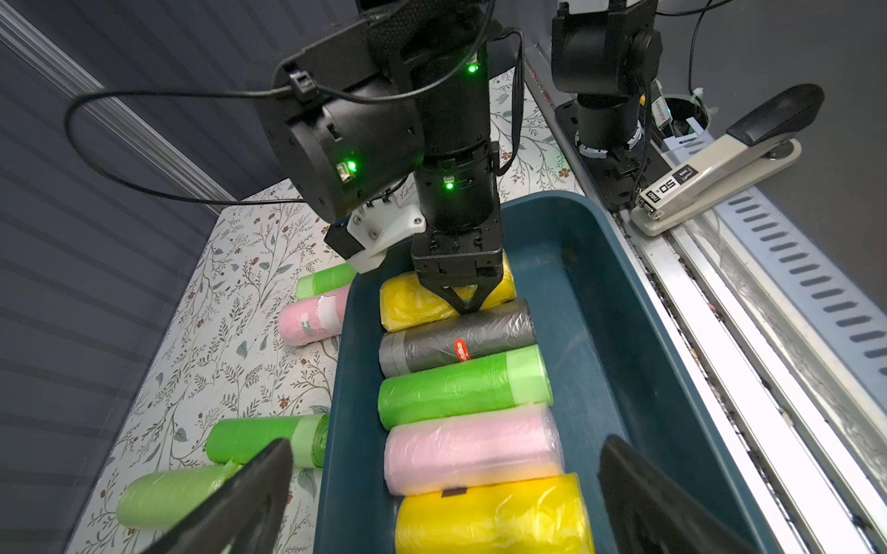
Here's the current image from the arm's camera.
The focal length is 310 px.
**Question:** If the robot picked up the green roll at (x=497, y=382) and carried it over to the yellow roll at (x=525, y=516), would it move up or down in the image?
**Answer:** down

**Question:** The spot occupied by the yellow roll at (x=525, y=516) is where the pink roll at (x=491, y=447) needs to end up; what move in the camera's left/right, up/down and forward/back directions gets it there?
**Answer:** 0.017 m to the right / 0.029 m down / 0.022 m back

